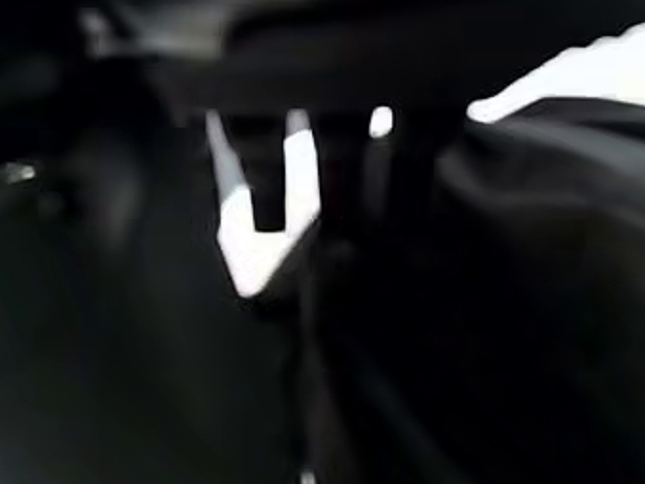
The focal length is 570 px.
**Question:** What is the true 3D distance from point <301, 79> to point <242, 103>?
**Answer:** Roughly 8 mm.

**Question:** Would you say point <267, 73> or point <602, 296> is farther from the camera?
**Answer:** Point <602, 296>.

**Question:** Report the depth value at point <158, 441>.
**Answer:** Roughly 61 mm.

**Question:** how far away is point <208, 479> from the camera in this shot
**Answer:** Roughly 64 mm.

